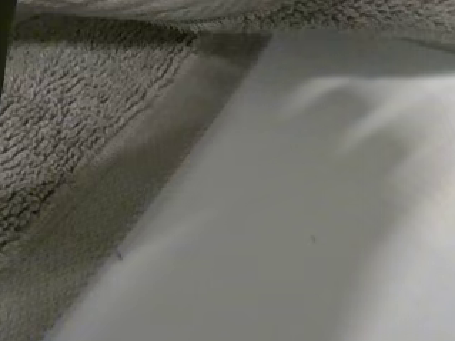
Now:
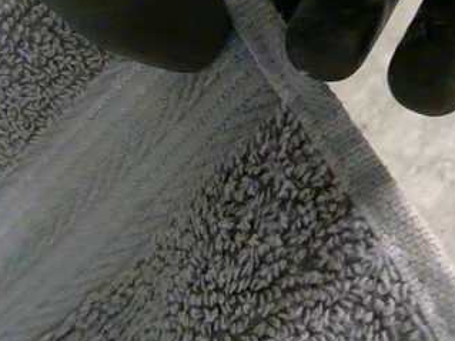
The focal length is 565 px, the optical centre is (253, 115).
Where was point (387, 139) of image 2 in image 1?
out of view
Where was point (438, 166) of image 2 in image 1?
out of view
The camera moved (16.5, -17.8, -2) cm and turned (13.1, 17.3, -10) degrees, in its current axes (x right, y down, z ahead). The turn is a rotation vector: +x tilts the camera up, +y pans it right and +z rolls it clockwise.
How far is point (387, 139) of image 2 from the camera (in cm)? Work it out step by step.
Same point in image 1: out of view, so can't triangulate
Depth ≈ 68.9 cm
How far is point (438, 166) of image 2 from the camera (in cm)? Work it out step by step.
Same point in image 1: out of view, so can't triangulate
Depth ≈ 66.2 cm
